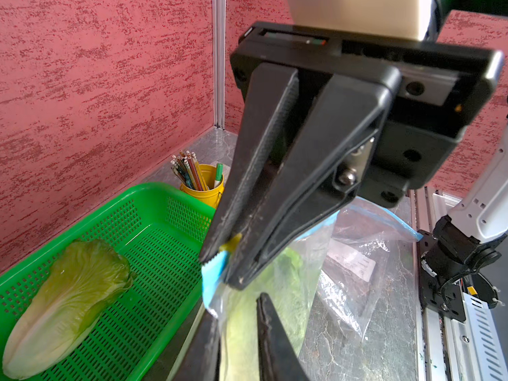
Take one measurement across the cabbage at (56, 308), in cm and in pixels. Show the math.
True size ≈ 9.4 cm
Edges: (38, 292), (86, 335)
Apparent size = √((86 − 38)² + (335 − 292)²) = 64 px
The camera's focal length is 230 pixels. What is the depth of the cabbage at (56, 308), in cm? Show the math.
Depth = focal length × true size / apparent size = 230 × 9.4 / 64 = 33.8 cm
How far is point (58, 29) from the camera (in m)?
0.409
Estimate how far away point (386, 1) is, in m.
0.082
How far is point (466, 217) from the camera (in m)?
0.380
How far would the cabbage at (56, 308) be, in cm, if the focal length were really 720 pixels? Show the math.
Depth = focal length × true size / apparent size = 720 × 9.4 / 64 = 105.8 cm
